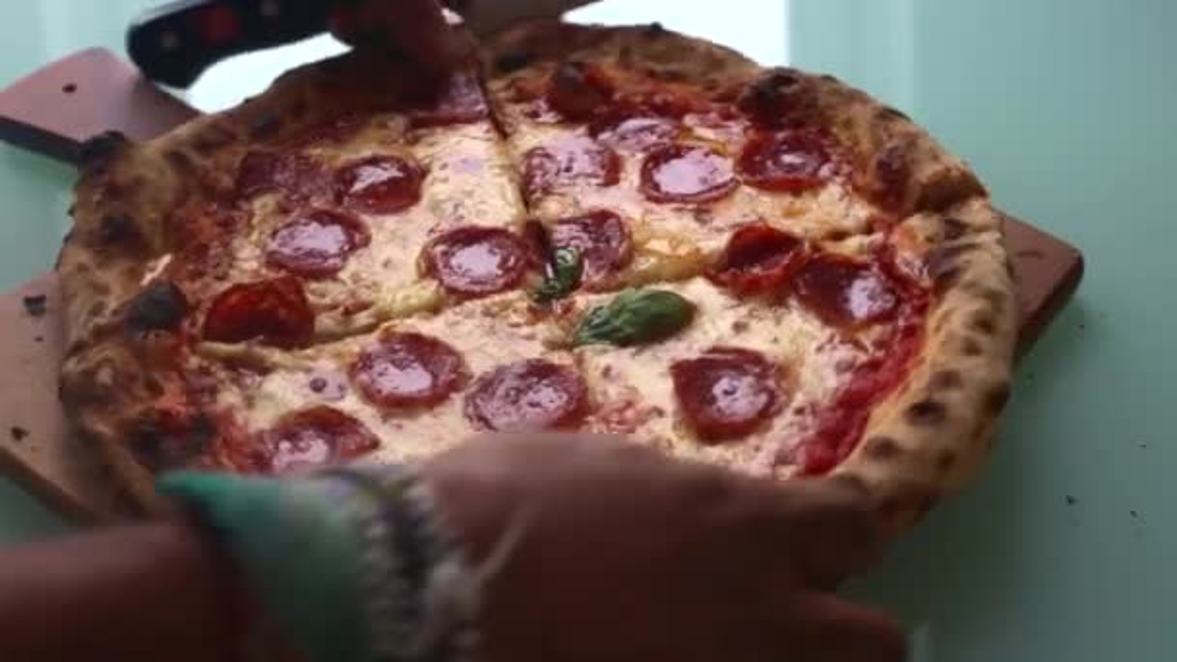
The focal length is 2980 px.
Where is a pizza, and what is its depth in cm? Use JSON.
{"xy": [539, 270], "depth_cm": 97.6}
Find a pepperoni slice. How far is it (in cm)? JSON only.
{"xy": [529, 397], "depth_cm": 91.8}
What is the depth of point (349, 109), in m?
1.039
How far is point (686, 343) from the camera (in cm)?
93.7
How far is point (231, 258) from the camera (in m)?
0.975
